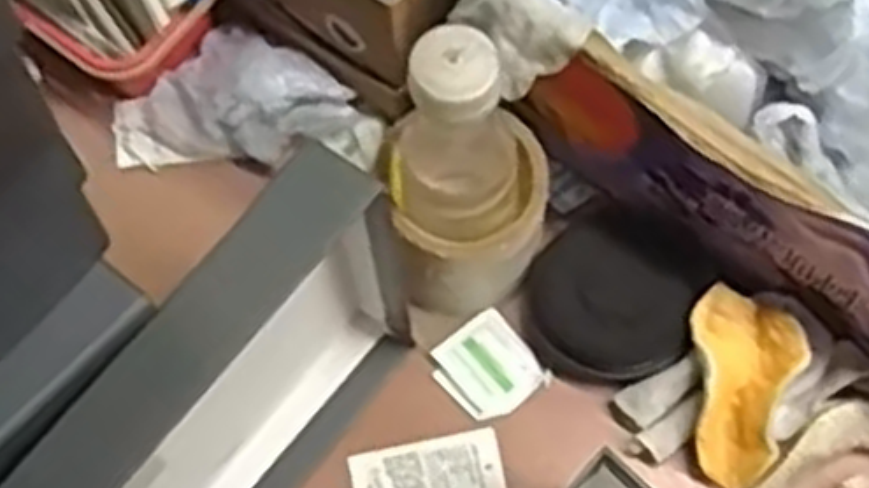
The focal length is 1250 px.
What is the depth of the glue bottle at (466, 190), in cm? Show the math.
Opposite edges: (431, 32), (496, 305)
Physical span: about 13.9 cm
Span in pixels = sqrt((496 - 431)^2 + (305 - 32)^2) = 281 px
Distance = focal length * physical span / span in pixels = 1250 * 13.9 / 281 = 61.8 cm
